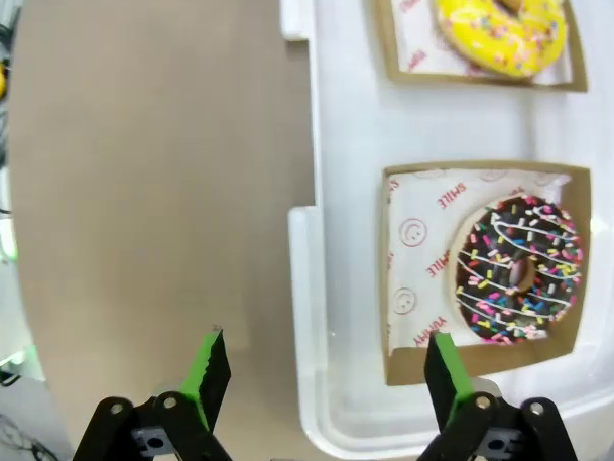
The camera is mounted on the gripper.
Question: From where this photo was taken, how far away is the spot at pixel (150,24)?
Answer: 212mm

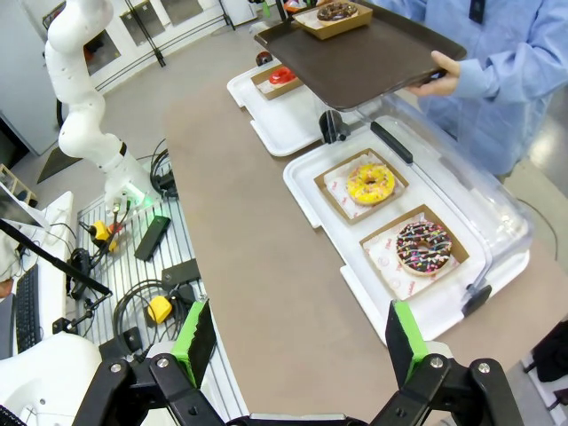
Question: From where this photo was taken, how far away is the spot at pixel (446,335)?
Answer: 441mm

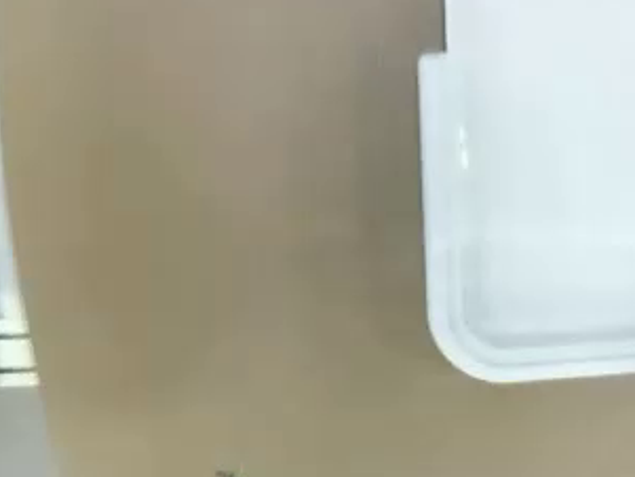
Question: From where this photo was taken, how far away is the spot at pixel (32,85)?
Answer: 419mm

